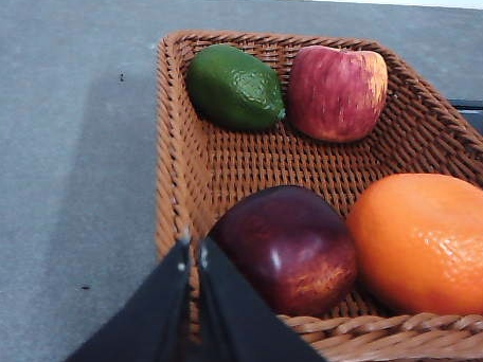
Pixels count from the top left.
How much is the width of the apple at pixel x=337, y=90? approx. 6.7 cm
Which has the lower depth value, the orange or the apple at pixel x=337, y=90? the orange
